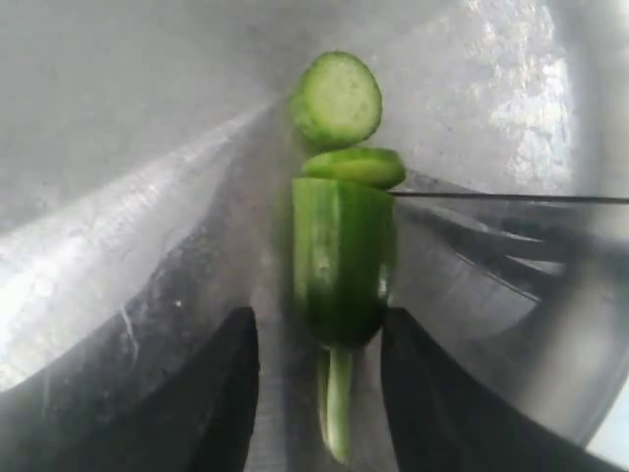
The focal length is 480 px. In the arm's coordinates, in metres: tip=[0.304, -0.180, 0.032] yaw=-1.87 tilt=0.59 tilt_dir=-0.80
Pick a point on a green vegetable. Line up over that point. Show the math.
Green vegetable: at (343, 260)
Going straight down, the gripper lands at: (319, 343)
Gap right in the image ≈ 0.000 m
Gap up in the image ≈ 0.020 m
Image right, in the arm's axes = (cos(yaw), sin(yaw)) = (cos(-1.87), sin(-1.87)) = (-0.295, -0.956)
Image up, in the arm's axes = (-sin(yaw), cos(yaw)) = (0.956, -0.295)
Move = gap right × image right + gap up × image up = 0.000 × (-0.295, -0.956) + 0.020 × (0.956, -0.295) = (0.019, -0.006) m
Goal = tip + move = (0.304, -0.180) + (0.019, -0.006) = (0.323, -0.186) m
Distance to move = √(0.019² + (-0.006)²) = 0.01992 m
Lined up before the move (within 0.02 m)? 0.01992 < 0.02, so yes
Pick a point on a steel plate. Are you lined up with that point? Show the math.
Steel plate: at (139, 117)
Going straight down, the gripper lands at: (319, 343)
Gap right in the image ≈ -0.046 m
Gap up in the image ≈ 0.057 m
Image right, in the arm's axes = (cos(yaw), sin(yaw)) = (cos(-1.87), sin(-1.87)) = (-0.295, -0.956)
Image up, in the arm's axes = (-sin(yaw), cos(yaw)) = (0.956, -0.295)
Move = gap right × image right + gap up × image up = -0.046 × (-0.295, -0.956) + 0.057 × (0.956, -0.295) = (0.068, 0.027) m
Goal = tip + move = (0.304, -0.180) + (0.068, 0.027) = (0.372, -0.153) m
Distance to move = √(0.068² + 0.027²) = 0.073 m
Lined up (within 0.02 m)? 0.073 ≥ 0.02, so no
